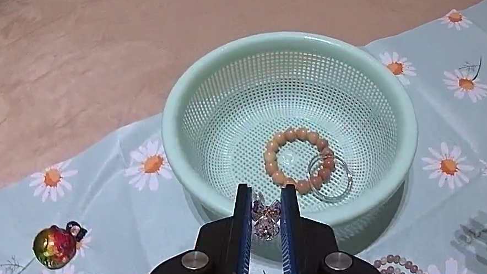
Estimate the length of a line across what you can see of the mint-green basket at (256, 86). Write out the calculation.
Real span ≈ 20.1 cm
Edge pixels: (164, 108), (414, 151)
Span in the image = √((414 - 164)² + (151 - 108)²) = 254 px
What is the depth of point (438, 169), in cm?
30.1
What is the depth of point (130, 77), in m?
0.43
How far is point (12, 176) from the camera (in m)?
0.33
